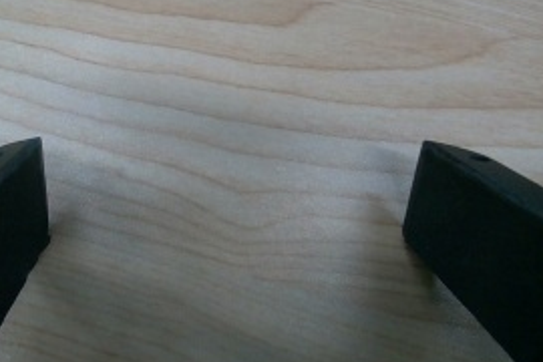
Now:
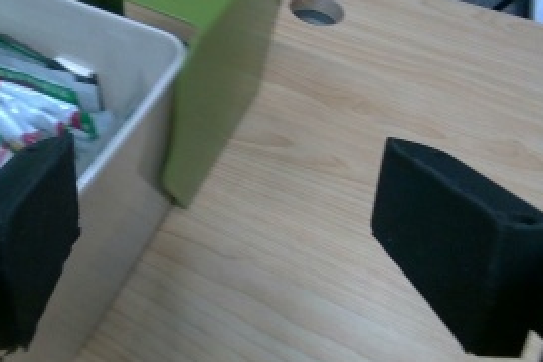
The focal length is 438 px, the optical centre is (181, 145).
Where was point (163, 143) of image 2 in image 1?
out of view
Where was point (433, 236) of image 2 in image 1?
on the gripper
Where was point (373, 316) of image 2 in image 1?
out of view
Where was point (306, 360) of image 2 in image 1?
[22, 30]
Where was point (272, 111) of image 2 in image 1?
out of view
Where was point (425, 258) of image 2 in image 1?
on the gripper
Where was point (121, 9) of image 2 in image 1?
out of view
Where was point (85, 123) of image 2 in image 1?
out of view
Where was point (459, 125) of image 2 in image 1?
out of view
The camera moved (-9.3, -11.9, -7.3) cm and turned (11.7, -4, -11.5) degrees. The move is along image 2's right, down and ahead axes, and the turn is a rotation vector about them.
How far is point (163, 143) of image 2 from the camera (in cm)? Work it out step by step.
Match in image 1: out of view, so can't triangulate
Depth ≈ 18.7 cm
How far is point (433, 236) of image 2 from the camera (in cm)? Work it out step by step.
Match in image 1: it moves with the camera, so can't triangulate
Depth ≈ 8.2 cm
